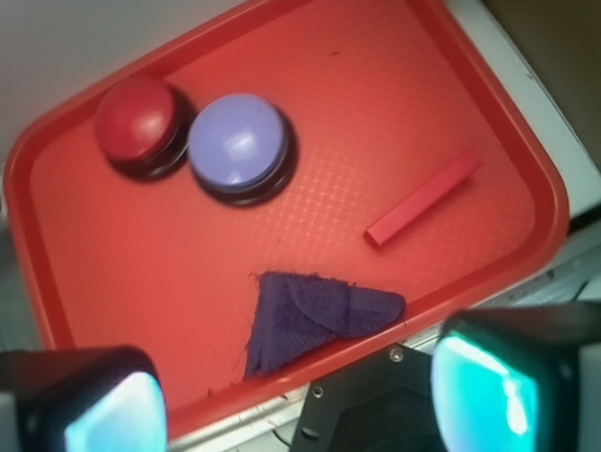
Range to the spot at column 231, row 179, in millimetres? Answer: approx. 256 millimetres
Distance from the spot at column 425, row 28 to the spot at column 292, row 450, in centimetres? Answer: approx. 33.4 centimetres
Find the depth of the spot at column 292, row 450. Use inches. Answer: approx. 9.1 inches
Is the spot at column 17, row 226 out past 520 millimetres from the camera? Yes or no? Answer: no
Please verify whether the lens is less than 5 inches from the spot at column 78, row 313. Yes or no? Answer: no
